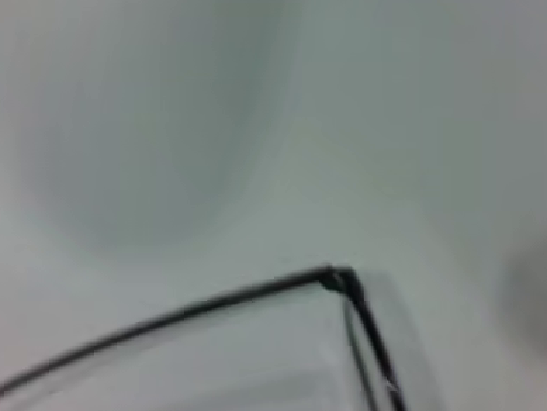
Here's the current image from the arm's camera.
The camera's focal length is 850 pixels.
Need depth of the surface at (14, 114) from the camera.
25.5 cm
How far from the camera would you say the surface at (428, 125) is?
26.6 cm
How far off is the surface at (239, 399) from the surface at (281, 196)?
6.2 cm
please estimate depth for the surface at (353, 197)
26.2 cm
